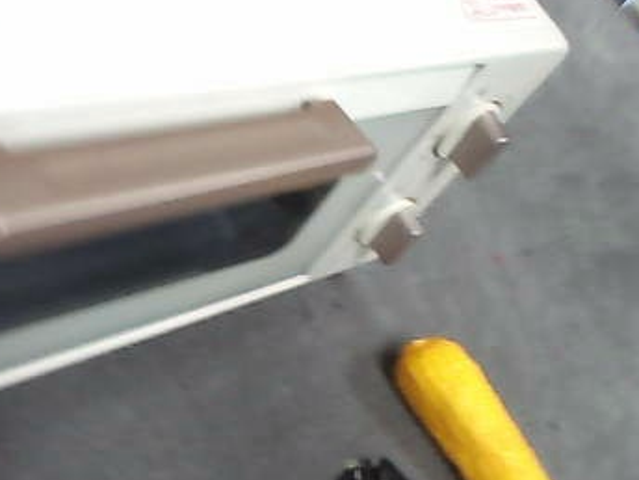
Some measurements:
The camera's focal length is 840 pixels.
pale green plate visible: No.
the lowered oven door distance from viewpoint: No lowered oven door visible.
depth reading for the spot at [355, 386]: 0.483 m.
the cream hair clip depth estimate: Not in the image.
